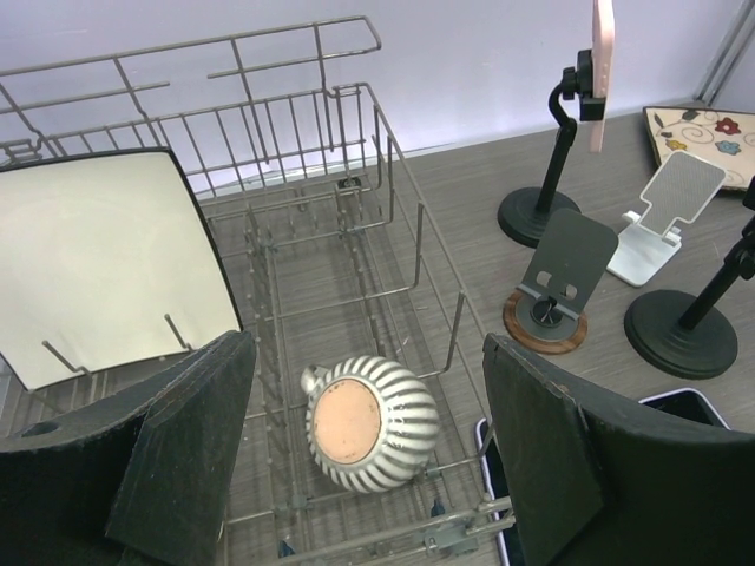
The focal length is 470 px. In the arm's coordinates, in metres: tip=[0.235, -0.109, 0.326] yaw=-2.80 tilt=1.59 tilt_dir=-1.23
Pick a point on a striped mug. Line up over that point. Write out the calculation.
Striped mug: at (373, 423)
Where the gripper would land: (384, 545)
Offset right in the picture ≈ -0.005 m
Offset up in the picture ≈ 0.053 m
Picture right, in the arm's axes = (cos(yaw), sin(yaw)) = (cos(-2.80), sin(-2.80)) = (-0.942, -0.335)
Picture up, in the arm's axes = (-sin(yaw), cos(yaw)) = (0.335, -0.942)
Move = offset right × picture right + offset up × picture up = -0.005 × (-0.942, -0.335) + 0.053 × (0.335, -0.942) = (0.022, -0.048) m
Target = tip + move = (0.235, -0.109) + (0.022, -0.048) = (0.257, -0.157) m
Length of the move = √(0.022² + (-0.048)²) = 0.053 m
Already lined up (within 0.02 m)? 0.053 ≥ 0.02, so no
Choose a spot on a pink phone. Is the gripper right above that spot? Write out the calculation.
Pink phone: at (604, 30)
Where the gripper would land: (384, 545)
Offset right in the picture ≈ 0.201 m
Offset up in the picture ≈ 0.340 m
Picture right, in the arm's axes = (cos(yaw), sin(yaw)) = (cos(-2.80), sin(-2.80)) = (-0.942, -0.335)
Picture up, in the arm's axes = (-sin(yaw), cos(yaw)) = (0.335, -0.942)
Move = offset right × picture right + offset up × picture up = 0.201 × (-0.942, -0.335) + 0.340 × (0.335, -0.942) = (-0.075, -0.388) m
Target = tip + move = (0.235, -0.109) + (-0.075, -0.388) = (0.160, -0.497) m
Length of the move = √((-0.075)² + (-0.388)²) = 0.395 m
Lined up (within 0.02 m)? 0.395 ≥ 0.02, so no
